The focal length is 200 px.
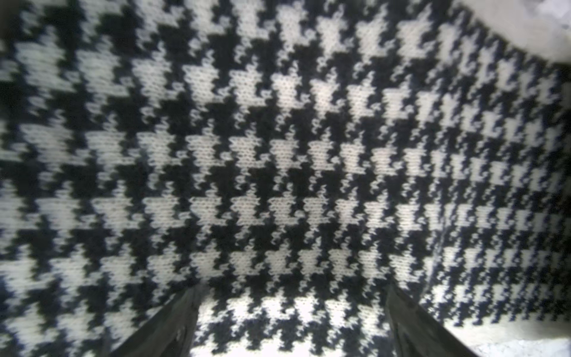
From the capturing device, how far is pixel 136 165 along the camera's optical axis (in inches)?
3.39

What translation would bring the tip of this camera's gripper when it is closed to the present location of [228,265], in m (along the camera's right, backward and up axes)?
(-0.030, -0.006, 0.011)

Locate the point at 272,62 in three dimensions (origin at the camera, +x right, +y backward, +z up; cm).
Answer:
(-0.7, -9.0, 5.0)

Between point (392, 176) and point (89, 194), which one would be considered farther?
point (392, 176)

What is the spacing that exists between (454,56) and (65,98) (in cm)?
18.0

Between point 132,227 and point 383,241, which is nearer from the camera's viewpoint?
point 132,227

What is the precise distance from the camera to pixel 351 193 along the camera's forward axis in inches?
4.27

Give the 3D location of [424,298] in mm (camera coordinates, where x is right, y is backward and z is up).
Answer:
(91, -133, -73)

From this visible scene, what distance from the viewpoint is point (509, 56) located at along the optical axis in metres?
0.114

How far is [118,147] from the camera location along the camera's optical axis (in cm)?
8.4

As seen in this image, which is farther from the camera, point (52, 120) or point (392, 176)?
point (392, 176)

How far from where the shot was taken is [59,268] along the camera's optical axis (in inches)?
3.44

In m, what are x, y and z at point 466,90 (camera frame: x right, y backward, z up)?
(0.099, -0.111, 0.048)

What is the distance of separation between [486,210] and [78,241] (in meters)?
0.226

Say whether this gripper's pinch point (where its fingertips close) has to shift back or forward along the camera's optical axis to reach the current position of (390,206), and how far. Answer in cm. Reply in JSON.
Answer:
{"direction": "forward", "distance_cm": 1.9}

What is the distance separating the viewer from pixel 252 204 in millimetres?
100

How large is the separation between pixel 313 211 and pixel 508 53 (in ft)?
0.459

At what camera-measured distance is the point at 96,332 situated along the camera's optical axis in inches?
3.66

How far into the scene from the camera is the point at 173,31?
0.080m

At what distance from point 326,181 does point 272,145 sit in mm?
33

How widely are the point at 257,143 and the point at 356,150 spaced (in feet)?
0.169

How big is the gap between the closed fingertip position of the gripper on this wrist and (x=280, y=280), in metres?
0.014

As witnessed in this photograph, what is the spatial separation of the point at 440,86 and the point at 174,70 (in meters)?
0.131

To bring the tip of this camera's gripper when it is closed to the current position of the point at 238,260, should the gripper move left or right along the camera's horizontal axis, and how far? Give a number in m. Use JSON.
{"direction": "left", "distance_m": 0.025}

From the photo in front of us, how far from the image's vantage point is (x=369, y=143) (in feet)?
0.345
